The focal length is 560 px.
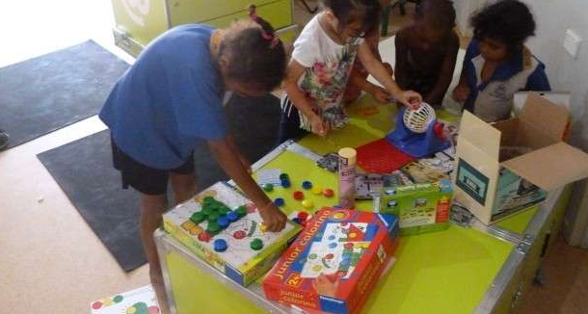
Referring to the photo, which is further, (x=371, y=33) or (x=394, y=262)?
(x=371, y=33)

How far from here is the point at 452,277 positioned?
1.31 meters

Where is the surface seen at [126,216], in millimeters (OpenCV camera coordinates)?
(-628, 222, 2133)

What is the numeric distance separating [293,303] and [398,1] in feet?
10.1

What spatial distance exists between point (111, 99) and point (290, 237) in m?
0.61

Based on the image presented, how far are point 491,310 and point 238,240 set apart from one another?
59 centimetres

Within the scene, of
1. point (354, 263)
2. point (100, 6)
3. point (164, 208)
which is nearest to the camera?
point (354, 263)

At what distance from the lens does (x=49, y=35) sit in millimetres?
3613

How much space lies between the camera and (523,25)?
5.60 ft

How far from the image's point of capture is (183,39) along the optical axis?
1.29 m

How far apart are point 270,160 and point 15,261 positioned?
981 mm

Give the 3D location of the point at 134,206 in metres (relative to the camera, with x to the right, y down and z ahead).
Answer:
(-0.61, 0.19, 2.18)

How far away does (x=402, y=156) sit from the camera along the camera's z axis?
172 centimetres

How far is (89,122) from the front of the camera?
2728 millimetres

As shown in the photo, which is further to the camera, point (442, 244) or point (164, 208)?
point (164, 208)

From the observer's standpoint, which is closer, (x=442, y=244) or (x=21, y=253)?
(x=442, y=244)

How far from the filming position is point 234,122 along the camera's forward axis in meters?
2.65

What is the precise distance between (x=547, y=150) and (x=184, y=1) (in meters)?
1.97

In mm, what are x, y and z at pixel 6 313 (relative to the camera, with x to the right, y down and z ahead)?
(-895, 487, 1791)

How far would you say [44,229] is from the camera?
2.11m

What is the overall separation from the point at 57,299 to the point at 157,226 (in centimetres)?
41

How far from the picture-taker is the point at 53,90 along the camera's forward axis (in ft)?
9.79

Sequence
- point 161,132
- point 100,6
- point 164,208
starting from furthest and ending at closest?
point 100,6 > point 164,208 > point 161,132
